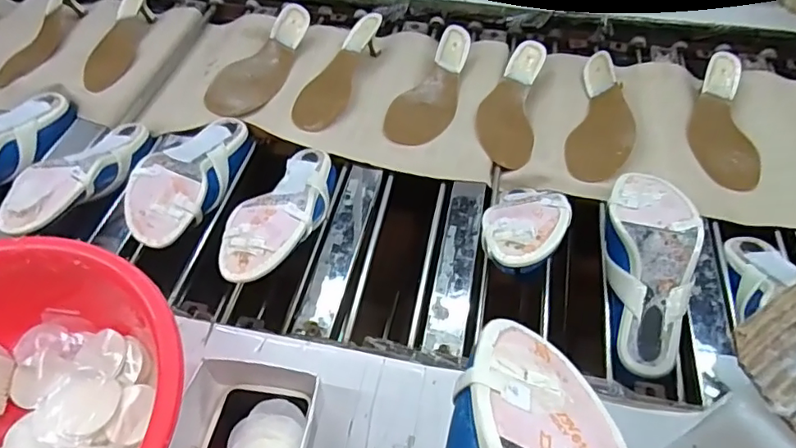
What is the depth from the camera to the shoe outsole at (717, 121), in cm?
73.7
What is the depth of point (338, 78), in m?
0.79
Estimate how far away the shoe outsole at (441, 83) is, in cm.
77.7
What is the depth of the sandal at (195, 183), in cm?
65.3
